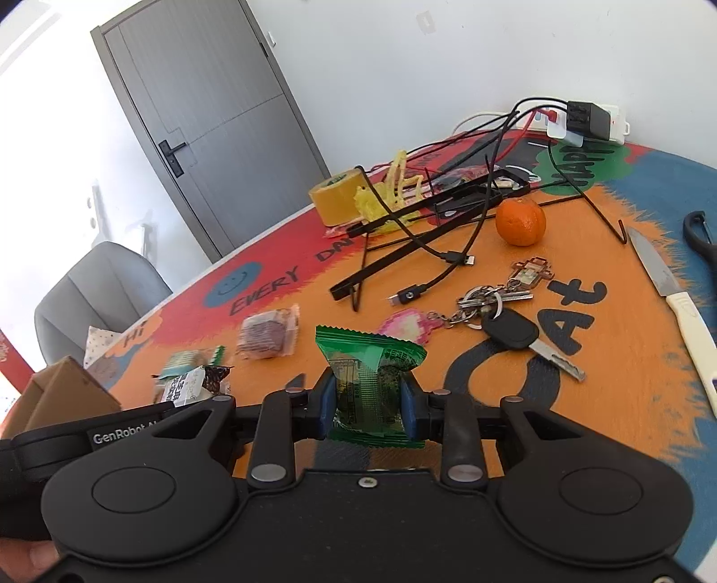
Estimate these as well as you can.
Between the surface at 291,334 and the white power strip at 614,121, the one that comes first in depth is the surface at 291,334.
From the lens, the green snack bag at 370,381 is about 12.3 centimeters away.
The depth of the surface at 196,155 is 150.4 centimeters.
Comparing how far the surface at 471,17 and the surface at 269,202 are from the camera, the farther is the surface at 269,202.
